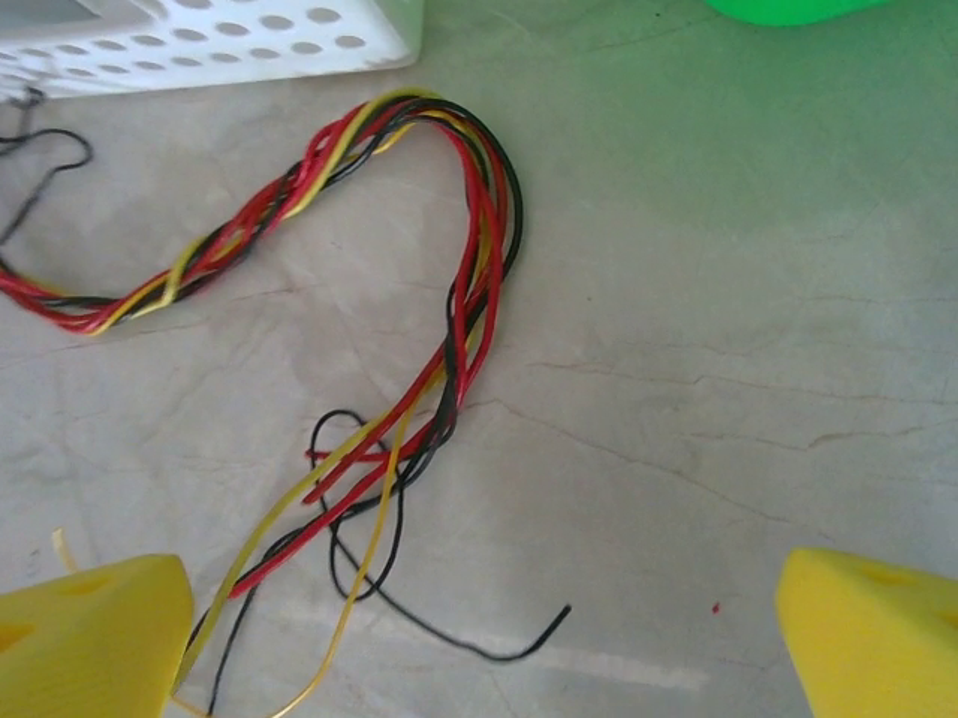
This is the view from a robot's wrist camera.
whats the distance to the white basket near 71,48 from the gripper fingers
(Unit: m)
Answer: 0.202 m
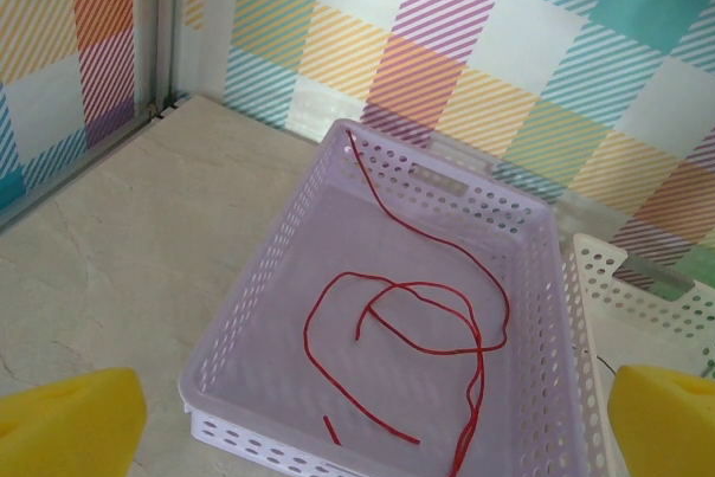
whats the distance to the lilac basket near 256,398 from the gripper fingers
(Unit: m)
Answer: 0.278 m
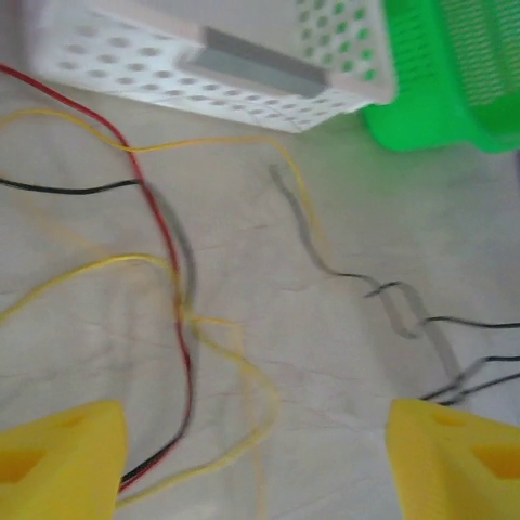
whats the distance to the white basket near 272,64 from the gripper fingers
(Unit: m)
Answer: 0.174 m
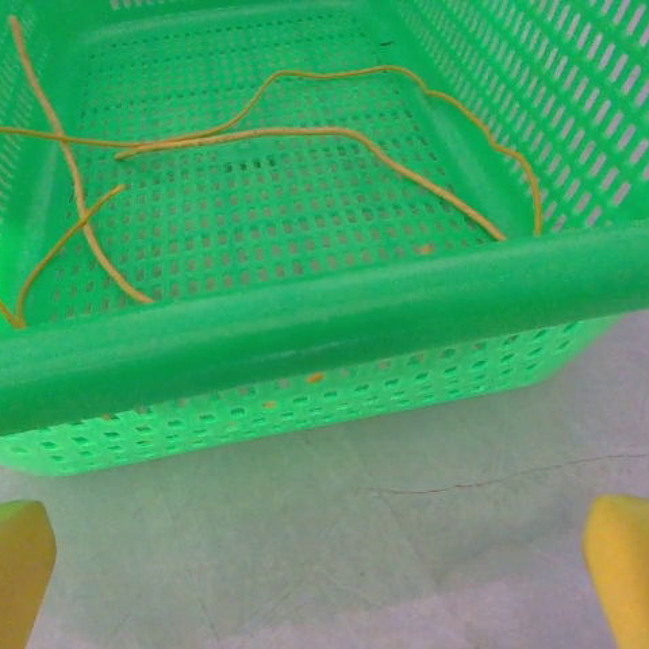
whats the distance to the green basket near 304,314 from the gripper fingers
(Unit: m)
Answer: 0.042 m
